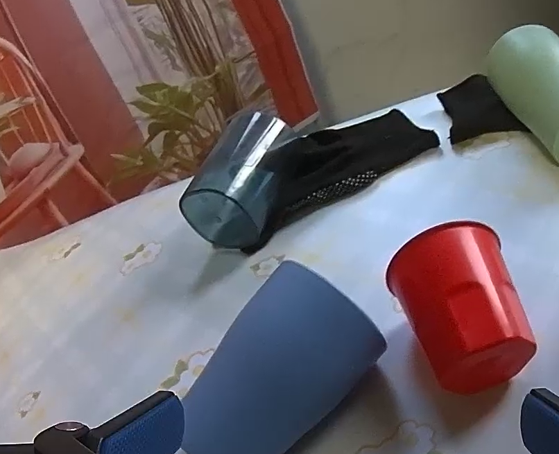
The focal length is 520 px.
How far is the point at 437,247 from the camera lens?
23.6cm

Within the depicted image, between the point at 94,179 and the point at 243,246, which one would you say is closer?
the point at 243,246

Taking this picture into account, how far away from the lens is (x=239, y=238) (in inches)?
15.13

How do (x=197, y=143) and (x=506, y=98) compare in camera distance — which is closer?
(x=506, y=98)

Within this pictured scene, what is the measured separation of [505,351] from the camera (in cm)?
20.5

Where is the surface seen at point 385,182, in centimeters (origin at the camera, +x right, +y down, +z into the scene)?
(8.0, -3.4, 39.0)

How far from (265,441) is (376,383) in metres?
0.071

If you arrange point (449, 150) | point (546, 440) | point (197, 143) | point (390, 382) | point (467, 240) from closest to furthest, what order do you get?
point (546, 440) → point (467, 240) → point (390, 382) → point (449, 150) → point (197, 143)

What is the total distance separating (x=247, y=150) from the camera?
0.381 meters

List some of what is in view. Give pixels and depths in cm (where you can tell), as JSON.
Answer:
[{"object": "green cup", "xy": [553, 93], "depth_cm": 30.7}, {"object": "blue cup", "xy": [279, 369], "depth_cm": 22.4}, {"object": "clear dark cup", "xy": [234, 182]}, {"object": "red cup", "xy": [463, 303], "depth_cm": 21.5}]

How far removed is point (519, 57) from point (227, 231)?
0.818 feet

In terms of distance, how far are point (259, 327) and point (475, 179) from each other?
0.674 ft

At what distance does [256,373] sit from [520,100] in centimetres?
26.8

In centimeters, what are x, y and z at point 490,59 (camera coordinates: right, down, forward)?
(15.6, -13.2, 35.8)

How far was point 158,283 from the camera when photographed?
0.406 m

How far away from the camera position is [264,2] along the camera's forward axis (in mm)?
989

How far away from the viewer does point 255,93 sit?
1.055 m

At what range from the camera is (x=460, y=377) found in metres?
0.215
